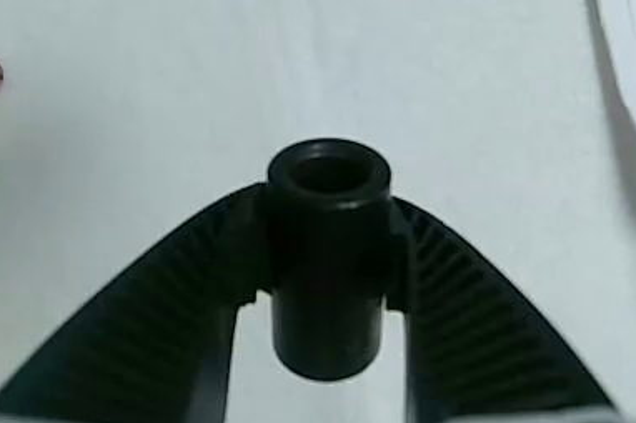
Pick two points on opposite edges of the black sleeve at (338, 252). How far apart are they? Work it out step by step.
True size ≈ 4.3 cm
Opposite edges: (336, 138), (342, 378)
Size in pixels = √((342 − 336)² + (378 − 138)²) = 240 px
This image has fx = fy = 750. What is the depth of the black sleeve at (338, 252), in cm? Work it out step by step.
Depth = focal length × true size ÷ size in pixels = 750 × 4.3 ÷ 240 = 13.4 cm
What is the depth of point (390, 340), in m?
0.238
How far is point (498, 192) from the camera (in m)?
0.247
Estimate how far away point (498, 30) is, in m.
0.254
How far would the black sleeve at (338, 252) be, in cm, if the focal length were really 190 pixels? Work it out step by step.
Depth = focal length × true size ÷ size in pixels = 190 × 4.3 ÷ 240 = 3.4 cm
